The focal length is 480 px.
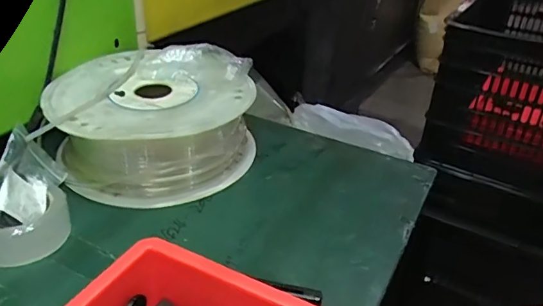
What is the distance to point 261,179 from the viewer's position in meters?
0.714

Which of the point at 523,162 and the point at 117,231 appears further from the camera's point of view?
the point at 523,162

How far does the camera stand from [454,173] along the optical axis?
3.214 ft

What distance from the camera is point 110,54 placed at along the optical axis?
0.833 metres

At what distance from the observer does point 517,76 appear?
822mm

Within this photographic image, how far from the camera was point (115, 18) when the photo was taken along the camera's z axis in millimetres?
840

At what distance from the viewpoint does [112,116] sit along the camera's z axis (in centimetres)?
65.4

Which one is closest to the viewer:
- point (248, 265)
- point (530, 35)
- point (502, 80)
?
point (248, 265)

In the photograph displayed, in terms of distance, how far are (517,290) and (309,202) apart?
0.668 meters

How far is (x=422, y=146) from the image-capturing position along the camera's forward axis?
3.281 feet

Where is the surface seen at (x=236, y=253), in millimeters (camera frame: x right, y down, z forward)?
(-43, 123, 589)

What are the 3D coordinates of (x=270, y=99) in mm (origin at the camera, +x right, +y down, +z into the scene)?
(-4, -194, 1766)

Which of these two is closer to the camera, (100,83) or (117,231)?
(117,231)

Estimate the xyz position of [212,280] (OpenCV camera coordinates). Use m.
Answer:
(-0.055, 0.119, 0.451)

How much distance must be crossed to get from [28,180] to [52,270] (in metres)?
0.123

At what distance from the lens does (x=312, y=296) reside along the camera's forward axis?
0.525 meters

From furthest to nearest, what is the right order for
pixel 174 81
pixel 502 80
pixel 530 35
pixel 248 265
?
1. pixel 530 35
2. pixel 502 80
3. pixel 174 81
4. pixel 248 265

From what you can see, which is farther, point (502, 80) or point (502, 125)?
point (502, 125)

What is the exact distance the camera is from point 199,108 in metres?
0.685

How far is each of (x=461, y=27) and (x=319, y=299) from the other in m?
0.574

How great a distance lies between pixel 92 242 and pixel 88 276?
2.11 inches

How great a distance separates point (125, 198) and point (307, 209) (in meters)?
0.250

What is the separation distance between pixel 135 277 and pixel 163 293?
0.039 m
